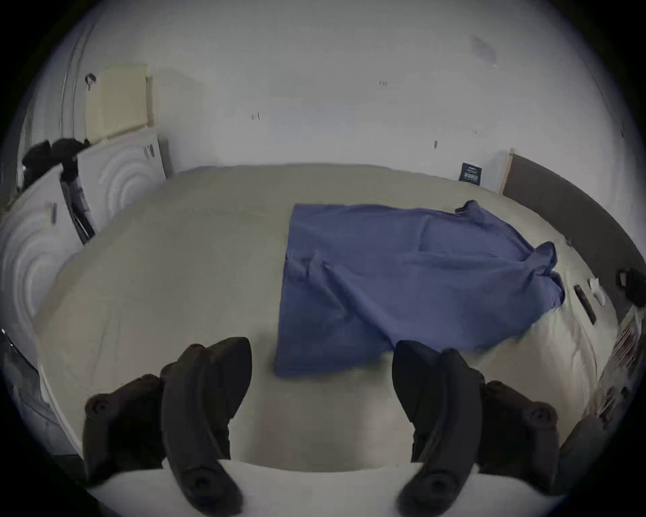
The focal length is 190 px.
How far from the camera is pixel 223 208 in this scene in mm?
393

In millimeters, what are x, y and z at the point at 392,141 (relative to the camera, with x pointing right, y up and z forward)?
(365, 619, 843)

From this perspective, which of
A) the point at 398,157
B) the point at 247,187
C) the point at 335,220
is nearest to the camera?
the point at 335,220

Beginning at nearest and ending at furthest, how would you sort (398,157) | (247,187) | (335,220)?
(335,220), (247,187), (398,157)

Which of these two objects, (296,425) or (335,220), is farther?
(335,220)

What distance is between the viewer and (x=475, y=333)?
0.17 meters

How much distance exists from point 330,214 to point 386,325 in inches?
9.42

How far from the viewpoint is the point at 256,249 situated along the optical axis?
278 mm

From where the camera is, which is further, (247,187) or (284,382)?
(247,187)

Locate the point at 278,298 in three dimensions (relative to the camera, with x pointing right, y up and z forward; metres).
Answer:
(-0.052, -0.045, 0.213)

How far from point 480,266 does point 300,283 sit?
0.30 m

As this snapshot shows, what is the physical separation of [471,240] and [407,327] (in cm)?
29.1

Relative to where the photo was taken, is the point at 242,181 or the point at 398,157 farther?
the point at 398,157

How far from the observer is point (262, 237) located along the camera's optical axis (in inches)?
11.93

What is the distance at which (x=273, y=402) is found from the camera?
0.13 meters

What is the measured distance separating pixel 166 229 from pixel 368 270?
0.42 meters

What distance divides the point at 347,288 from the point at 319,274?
0.04 metres

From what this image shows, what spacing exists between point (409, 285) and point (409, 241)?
0.340 ft

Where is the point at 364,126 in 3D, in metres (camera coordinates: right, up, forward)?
(0.210, 0.674, 0.804)

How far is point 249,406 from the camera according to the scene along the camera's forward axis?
0.12 m

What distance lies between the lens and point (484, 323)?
178 millimetres

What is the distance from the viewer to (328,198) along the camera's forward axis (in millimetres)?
448

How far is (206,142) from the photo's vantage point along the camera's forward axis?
2.713 feet
